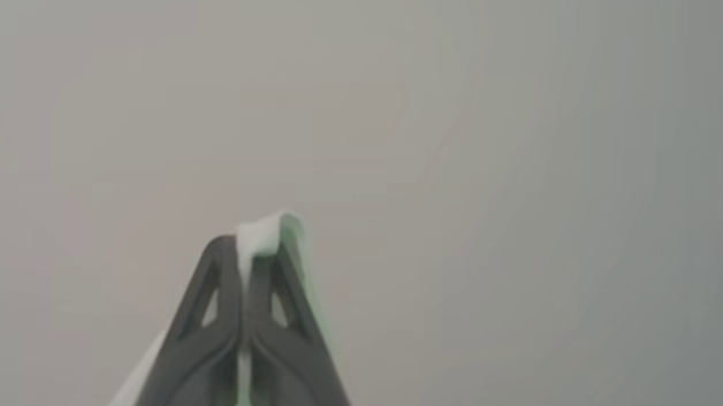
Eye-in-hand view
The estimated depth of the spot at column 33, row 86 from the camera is 40 cm.
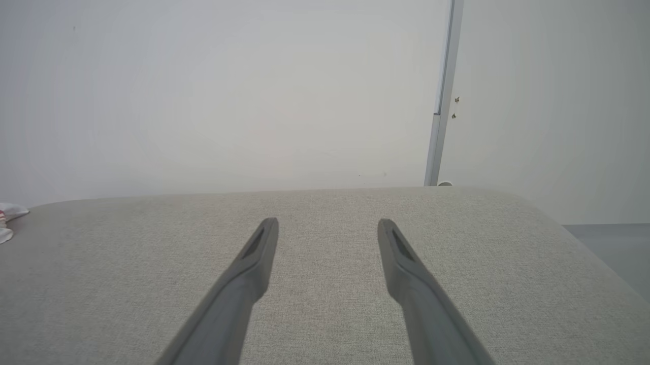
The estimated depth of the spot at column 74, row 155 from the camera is 64 cm.
